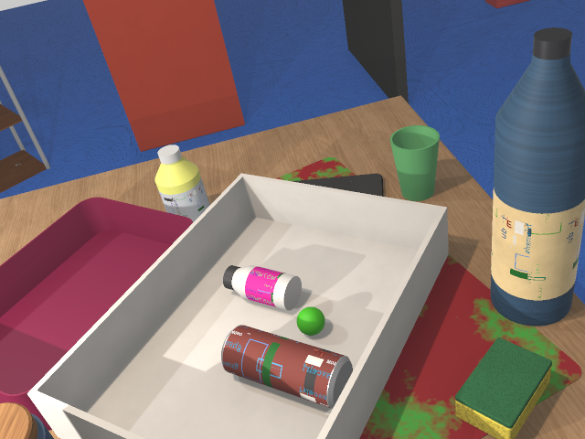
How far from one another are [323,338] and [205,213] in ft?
0.774

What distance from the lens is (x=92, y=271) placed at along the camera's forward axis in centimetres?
86.8

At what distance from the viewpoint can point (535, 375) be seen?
57.0 centimetres

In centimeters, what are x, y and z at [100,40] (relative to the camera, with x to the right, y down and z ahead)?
(-67.8, -63.0, 216.3)

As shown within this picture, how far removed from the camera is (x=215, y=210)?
81.8 centimetres

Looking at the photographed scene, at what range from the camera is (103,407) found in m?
0.671

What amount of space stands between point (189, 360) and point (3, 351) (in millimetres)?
252

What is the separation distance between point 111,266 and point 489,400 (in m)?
0.546

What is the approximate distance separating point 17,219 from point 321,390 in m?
0.671

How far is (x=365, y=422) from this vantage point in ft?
1.950

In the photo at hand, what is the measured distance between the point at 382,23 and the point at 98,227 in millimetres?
1629

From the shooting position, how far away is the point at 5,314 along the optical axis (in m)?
0.827

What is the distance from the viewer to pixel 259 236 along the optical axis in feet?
2.833

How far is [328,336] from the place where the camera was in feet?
2.276

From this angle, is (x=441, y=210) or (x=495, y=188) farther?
(x=441, y=210)

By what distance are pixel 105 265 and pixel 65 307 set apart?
8.5 centimetres

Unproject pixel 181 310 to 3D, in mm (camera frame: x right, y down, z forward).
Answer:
(-140, 115, 771)

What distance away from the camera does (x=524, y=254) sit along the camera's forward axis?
0.602 metres

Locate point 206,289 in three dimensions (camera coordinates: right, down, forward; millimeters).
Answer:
(-112, 91, 794)
